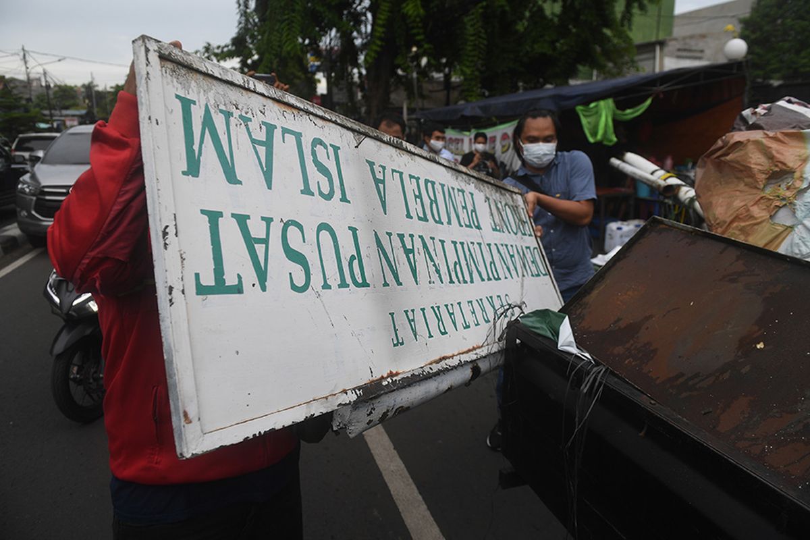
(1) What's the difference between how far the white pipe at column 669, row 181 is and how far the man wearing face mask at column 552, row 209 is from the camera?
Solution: 2.4 ft.
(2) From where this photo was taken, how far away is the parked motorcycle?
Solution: 10.1 ft.
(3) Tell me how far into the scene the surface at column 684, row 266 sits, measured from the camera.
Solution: 6.1 ft.
